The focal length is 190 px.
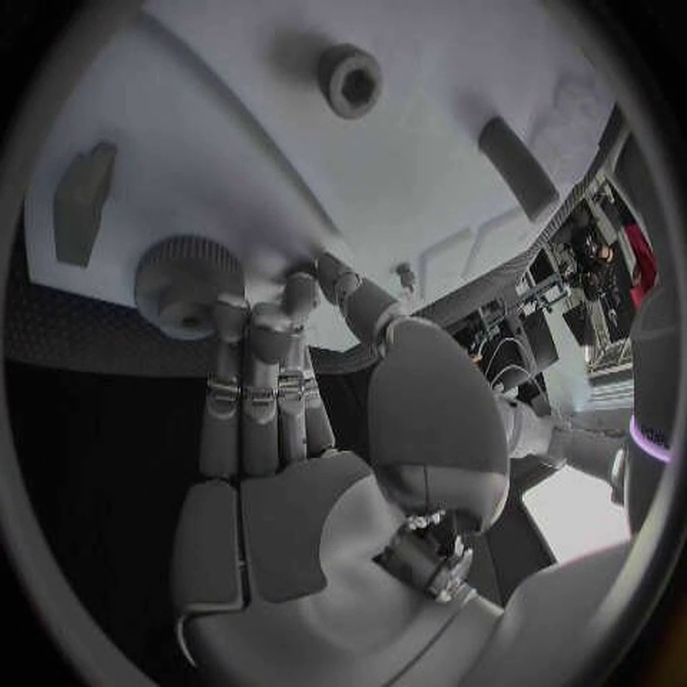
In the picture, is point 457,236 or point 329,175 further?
point 457,236

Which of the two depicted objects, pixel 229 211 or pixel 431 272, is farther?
pixel 431 272

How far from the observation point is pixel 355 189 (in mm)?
70

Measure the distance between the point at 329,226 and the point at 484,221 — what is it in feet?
0.455

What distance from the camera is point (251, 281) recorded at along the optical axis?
0.364ft

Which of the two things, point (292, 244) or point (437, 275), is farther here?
point (437, 275)

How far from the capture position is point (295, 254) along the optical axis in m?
0.106

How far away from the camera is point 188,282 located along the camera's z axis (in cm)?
6.8

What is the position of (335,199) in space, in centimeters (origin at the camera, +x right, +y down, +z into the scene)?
(-0.1, -4.7, 7.0)

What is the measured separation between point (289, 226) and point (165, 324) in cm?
7.4

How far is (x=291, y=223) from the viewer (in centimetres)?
8.6

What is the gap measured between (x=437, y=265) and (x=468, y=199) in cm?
6.9

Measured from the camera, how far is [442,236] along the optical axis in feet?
0.443

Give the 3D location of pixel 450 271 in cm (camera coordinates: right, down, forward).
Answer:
(12.6, -6.5, 19.0)

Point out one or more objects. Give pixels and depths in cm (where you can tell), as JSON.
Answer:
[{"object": "hex socket", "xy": [351, 79]}, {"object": "board", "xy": [430, 188], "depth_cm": 8.1}, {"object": "oblong peg", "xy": [514, 148]}]

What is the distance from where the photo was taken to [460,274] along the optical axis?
0.211m

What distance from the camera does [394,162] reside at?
0.206ft
